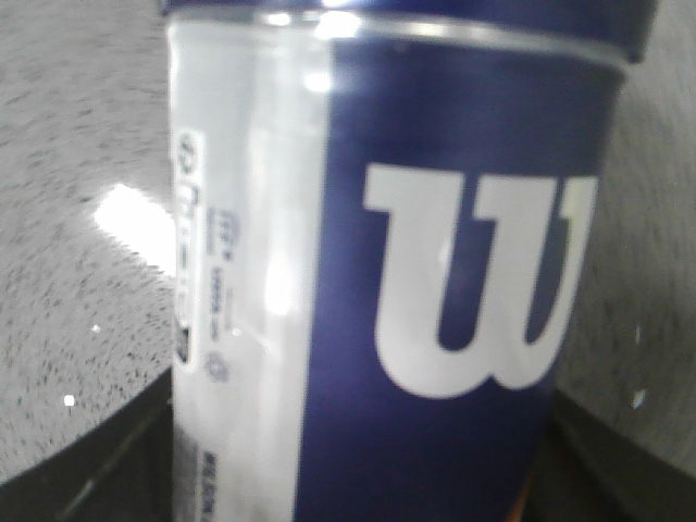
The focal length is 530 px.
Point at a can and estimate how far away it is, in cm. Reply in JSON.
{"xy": [387, 162], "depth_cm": 6.2}
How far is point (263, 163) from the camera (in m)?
0.066
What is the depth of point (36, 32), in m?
0.231
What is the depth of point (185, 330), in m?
0.080
